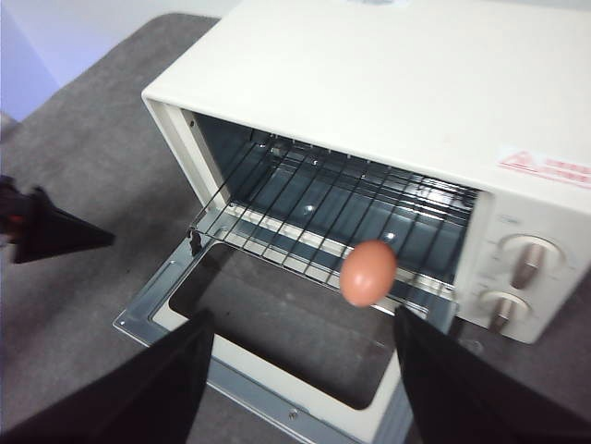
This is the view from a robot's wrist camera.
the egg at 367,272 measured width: 4.7 centimeters.
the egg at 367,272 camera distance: 34.7 centimeters.
